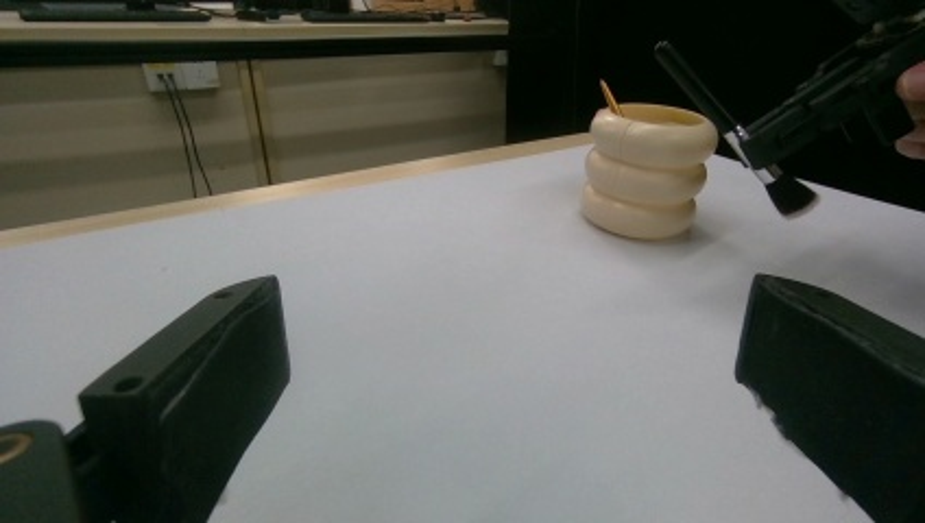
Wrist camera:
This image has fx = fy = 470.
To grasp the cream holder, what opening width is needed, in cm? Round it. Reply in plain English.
To fit around the cream holder, the fingers should spread 10 cm.
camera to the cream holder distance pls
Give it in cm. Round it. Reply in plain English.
In camera coordinates, the cream holder has a depth of 36 cm.
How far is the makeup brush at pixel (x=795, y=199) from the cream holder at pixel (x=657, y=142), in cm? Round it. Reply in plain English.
The estimated distance from the cream holder at pixel (x=657, y=142) to the makeup brush at pixel (x=795, y=199) is 10 cm.
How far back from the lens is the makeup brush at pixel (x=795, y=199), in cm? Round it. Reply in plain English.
The camera's distance to the makeup brush at pixel (x=795, y=199) comes out to 31 cm.
